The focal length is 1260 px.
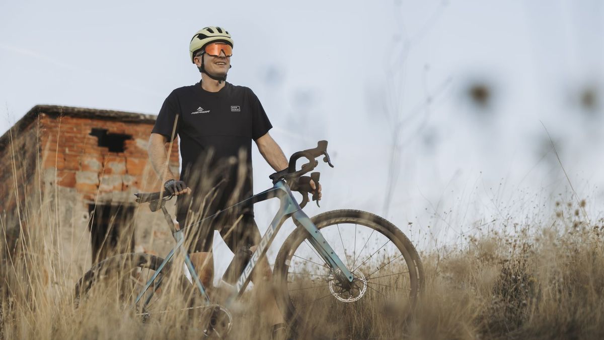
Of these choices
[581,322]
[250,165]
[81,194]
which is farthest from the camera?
[81,194]

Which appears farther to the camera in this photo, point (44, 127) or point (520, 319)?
point (44, 127)

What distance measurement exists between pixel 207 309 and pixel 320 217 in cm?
74

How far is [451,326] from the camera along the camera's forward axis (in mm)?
6105

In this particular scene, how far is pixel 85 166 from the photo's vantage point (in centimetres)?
1791

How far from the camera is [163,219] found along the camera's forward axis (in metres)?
17.8

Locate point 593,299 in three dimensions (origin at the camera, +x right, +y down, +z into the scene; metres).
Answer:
(1.46, 0.65, 6.31)

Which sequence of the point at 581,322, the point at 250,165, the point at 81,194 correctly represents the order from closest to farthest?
the point at 581,322, the point at 250,165, the point at 81,194

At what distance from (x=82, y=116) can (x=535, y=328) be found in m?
12.9

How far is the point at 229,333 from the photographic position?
6.30 m

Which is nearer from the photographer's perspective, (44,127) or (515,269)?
(515,269)

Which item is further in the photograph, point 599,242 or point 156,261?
point 599,242

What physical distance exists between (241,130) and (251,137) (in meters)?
0.20

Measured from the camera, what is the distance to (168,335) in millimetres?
6184

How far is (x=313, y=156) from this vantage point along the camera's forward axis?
6453 millimetres

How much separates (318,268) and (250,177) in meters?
0.76

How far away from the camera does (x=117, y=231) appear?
704 inches

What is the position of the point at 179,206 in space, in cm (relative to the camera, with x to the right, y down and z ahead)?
(-66, 20, 682)

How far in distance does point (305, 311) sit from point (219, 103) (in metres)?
1.42

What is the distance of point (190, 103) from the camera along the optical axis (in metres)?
7.14

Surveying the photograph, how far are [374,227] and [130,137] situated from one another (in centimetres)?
1269

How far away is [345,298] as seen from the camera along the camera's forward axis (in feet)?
20.6

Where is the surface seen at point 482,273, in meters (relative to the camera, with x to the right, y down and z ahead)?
(1.07, 0.62, 7.49)
